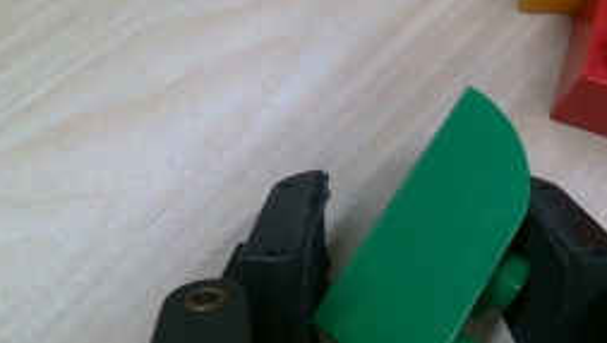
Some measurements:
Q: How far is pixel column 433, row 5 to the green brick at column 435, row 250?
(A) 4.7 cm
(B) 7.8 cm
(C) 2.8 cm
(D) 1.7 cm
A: (B) 7.8 cm
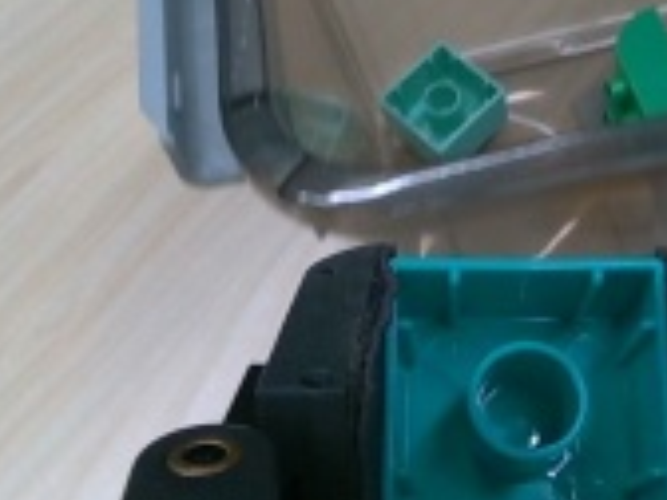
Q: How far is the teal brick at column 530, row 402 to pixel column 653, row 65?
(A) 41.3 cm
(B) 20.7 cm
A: (B) 20.7 cm
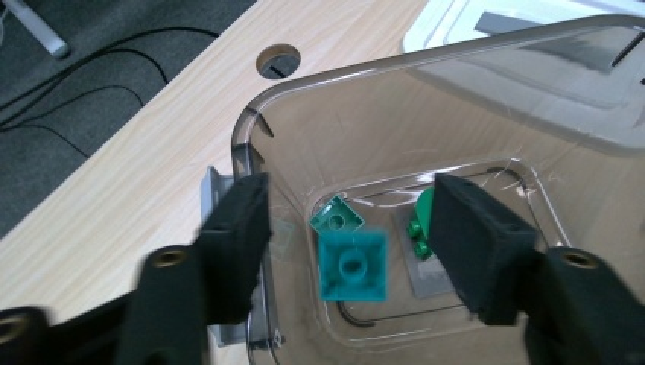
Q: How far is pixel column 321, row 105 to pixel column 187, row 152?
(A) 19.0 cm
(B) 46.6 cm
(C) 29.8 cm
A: (A) 19.0 cm
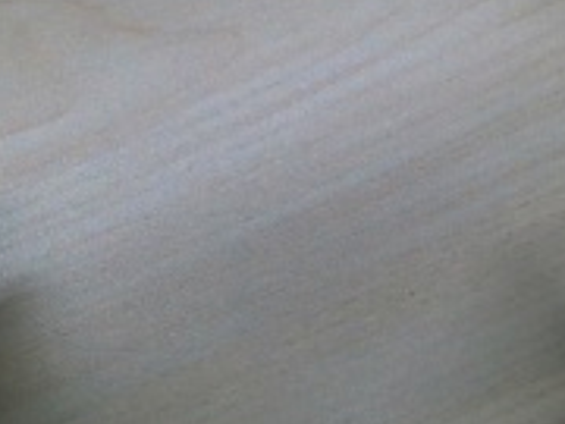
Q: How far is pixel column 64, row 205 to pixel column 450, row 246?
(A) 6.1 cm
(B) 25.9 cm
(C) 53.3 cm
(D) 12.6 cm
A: (A) 6.1 cm
